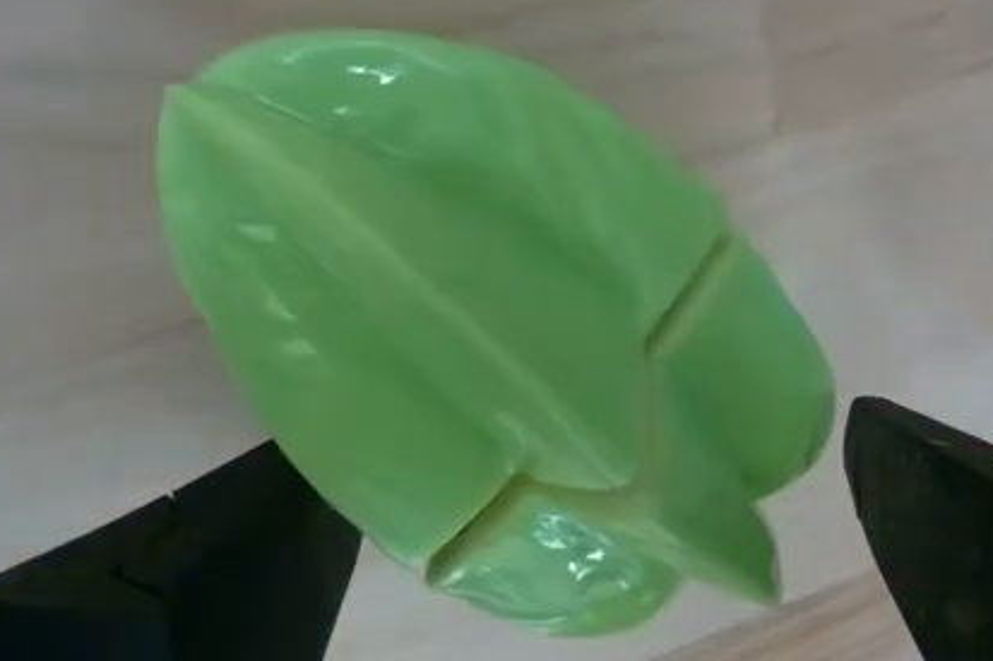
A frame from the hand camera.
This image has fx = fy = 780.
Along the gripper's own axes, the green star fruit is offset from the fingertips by 0.4 in left, 0.9 in up and 0.9 in back.
